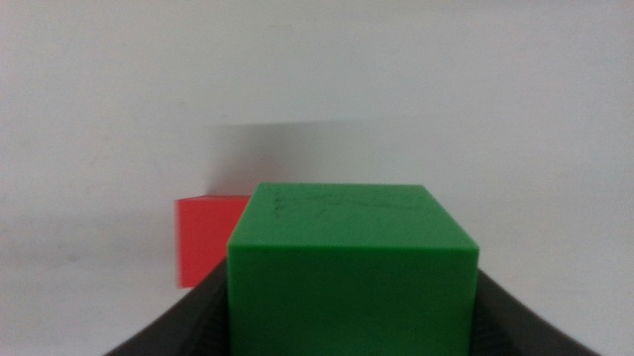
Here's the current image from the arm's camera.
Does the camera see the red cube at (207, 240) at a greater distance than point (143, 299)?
No.
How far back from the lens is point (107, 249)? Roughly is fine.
About 311mm.
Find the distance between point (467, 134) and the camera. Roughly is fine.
About 289mm.
